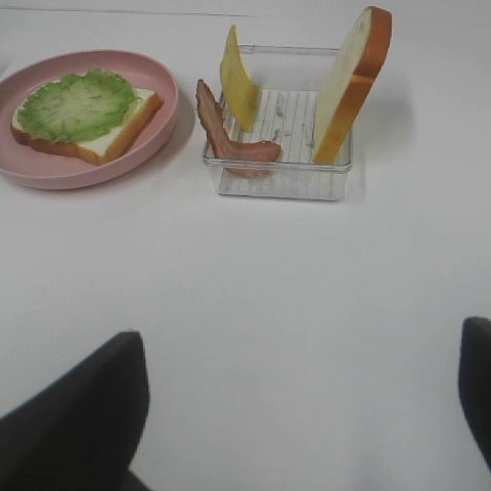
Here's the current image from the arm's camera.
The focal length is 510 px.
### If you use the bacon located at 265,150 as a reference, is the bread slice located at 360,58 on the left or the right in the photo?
right

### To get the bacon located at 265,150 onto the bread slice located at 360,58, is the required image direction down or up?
up

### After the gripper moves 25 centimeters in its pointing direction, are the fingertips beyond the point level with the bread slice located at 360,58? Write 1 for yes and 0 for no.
0

